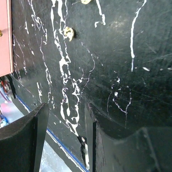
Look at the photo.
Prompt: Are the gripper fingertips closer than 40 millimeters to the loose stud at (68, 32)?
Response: no

